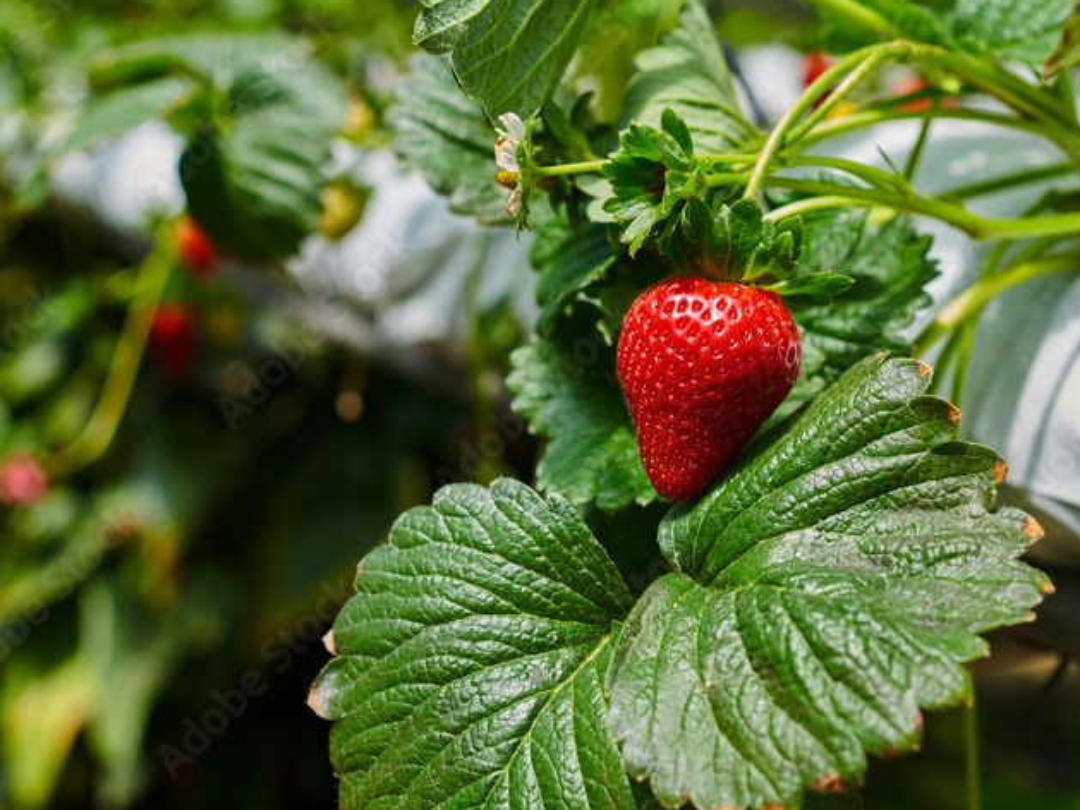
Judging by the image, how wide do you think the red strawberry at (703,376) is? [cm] about 3.0 cm
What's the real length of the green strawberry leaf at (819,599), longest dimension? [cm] about 7.8 cm
